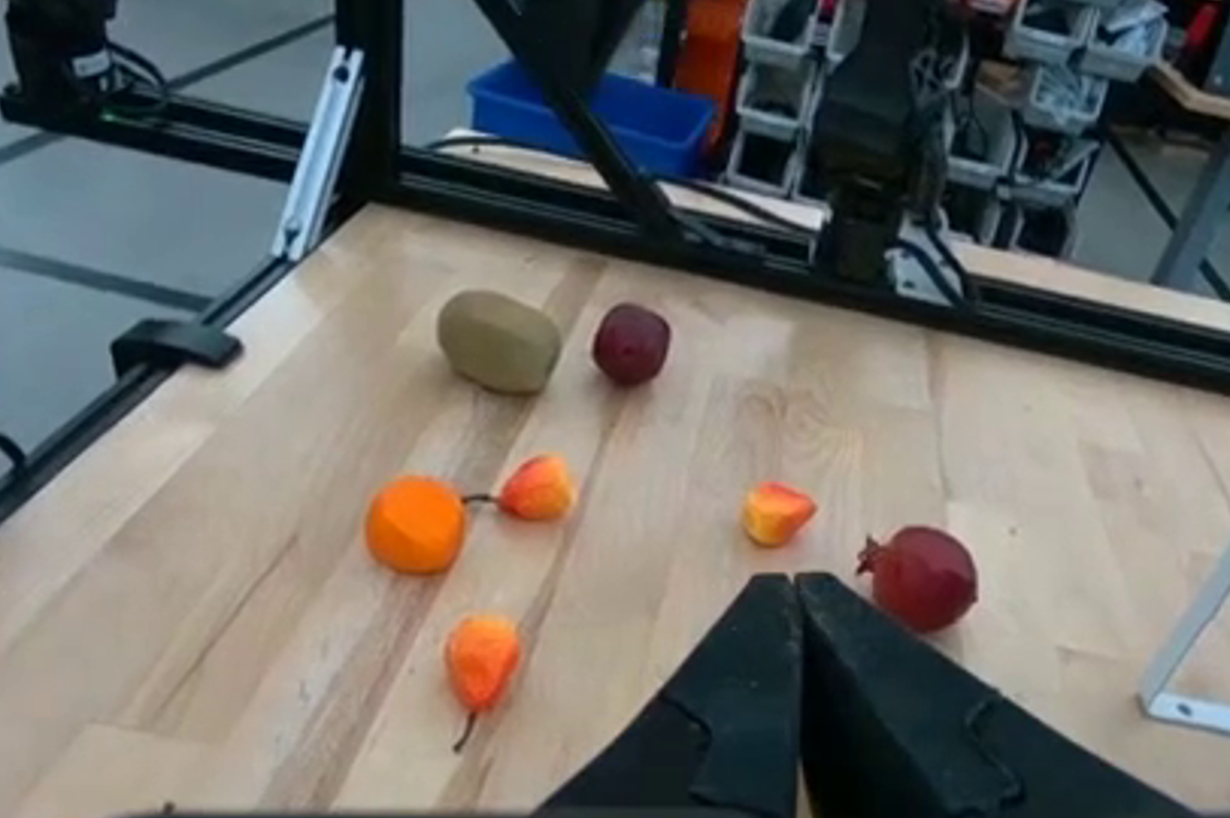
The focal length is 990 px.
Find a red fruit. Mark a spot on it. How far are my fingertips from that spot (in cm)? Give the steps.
Where the fingertips would meet: at (790, 614), depth: about 10.9 cm
Red fruit: at (919, 565), depth: about 44.2 cm
Forward = object depth - fingertip depth = 44.2 - 10.9 = 33.3 cm
Right of the fingertips: about 9.0 cm
Down from the fingertips: about 3.5 cm
Total distance = sqrt(forward^2 + right^2 + down^2) = sqrt(33.3^2 + 9.0^2 + 3.5^2) = 34.7 cm
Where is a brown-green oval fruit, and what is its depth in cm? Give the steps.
Pixel: (495, 331)
Opposite edges: (441, 318), (552, 366)
Size in the image = sqrt((552 - 441)^2 + (366 - 318)^2) = 121 px
True size: about 6.7 cm
Distance = focal length * true size / size in the image = 990 * 6.7 / 121 = 54.8 cm
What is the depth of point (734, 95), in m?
2.477
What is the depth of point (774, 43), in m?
2.263
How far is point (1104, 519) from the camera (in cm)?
56.2
